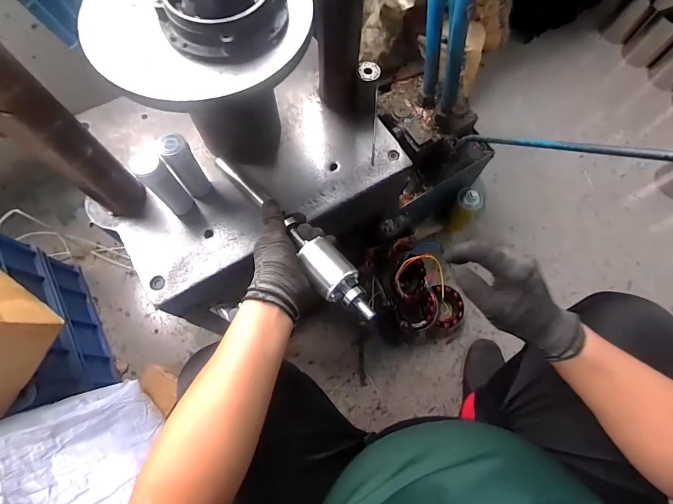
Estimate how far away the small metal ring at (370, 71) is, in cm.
56.6
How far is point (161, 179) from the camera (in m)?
0.492
